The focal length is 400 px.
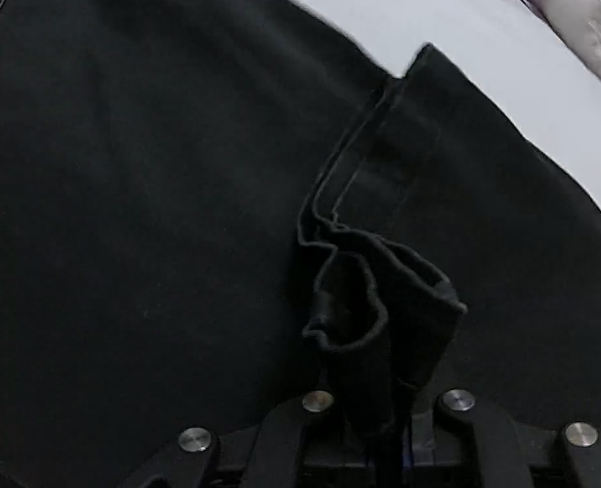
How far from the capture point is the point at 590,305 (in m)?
0.159

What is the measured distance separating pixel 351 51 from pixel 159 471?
204 millimetres

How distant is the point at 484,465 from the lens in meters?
0.058

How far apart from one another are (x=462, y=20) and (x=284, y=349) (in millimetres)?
462

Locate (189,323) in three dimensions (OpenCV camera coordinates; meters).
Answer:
(-0.031, 0.022, 0.107)

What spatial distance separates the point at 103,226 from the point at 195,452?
0.232 feet

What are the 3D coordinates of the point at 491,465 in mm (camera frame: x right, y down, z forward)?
(31, 40, 58)

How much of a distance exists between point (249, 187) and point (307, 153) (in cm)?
3.2

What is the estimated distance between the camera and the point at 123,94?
13.6cm

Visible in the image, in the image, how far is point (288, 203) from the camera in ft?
0.447

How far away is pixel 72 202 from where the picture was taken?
110mm

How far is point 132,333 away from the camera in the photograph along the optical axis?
0.101 meters

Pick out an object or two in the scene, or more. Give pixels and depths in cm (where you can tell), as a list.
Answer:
- pants [87,171]: 11.6 cm
- pant leg [381,289]

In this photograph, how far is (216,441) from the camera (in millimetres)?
74

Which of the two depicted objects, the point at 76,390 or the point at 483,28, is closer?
the point at 76,390

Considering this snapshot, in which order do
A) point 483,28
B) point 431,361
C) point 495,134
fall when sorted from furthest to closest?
point 483,28 > point 495,134 > point 431,361

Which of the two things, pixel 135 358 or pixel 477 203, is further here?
pixel 477 203

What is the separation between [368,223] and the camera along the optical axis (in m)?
0.145
